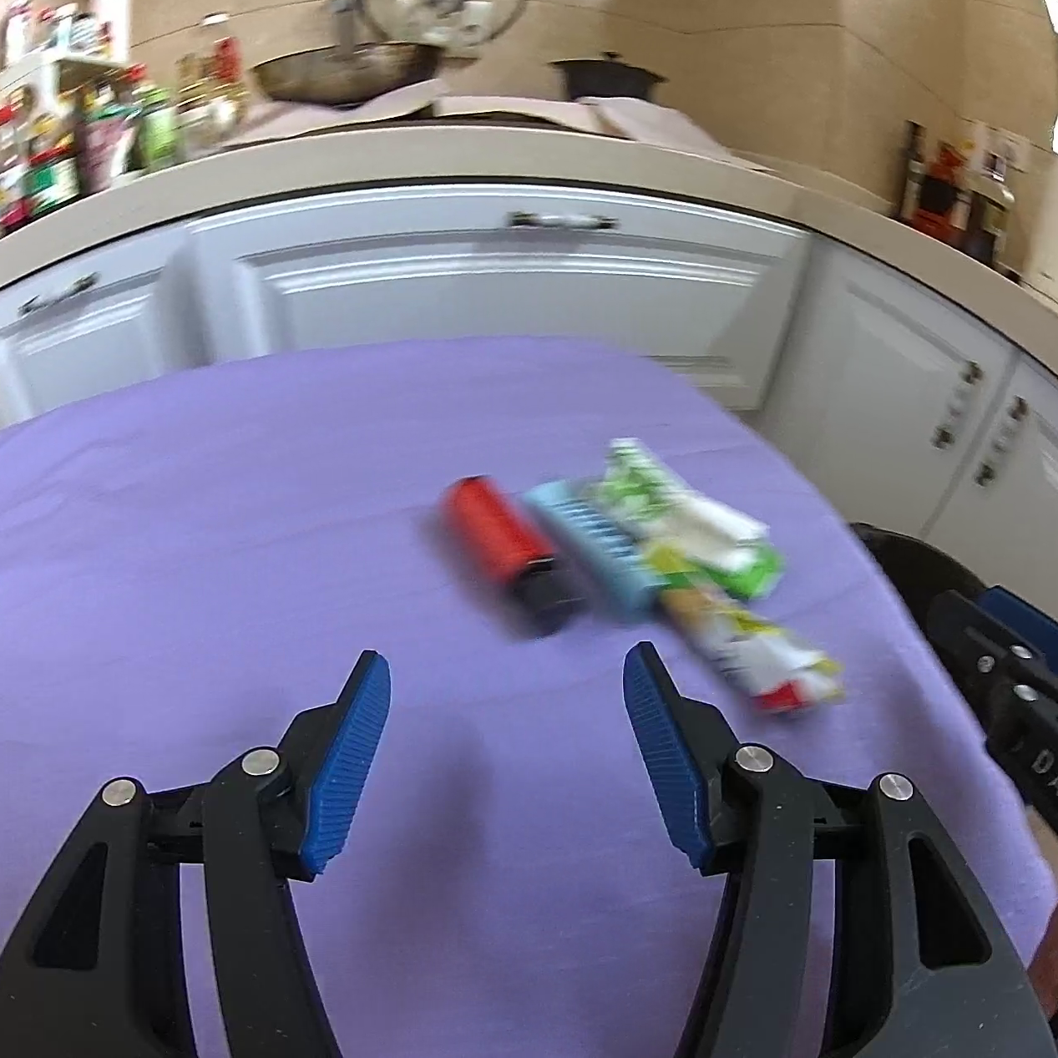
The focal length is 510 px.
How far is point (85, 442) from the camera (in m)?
0.260
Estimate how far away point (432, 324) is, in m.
0.530
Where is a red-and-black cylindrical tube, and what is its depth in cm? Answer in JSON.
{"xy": [509, 550], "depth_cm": 18.9}
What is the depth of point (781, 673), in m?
0.150
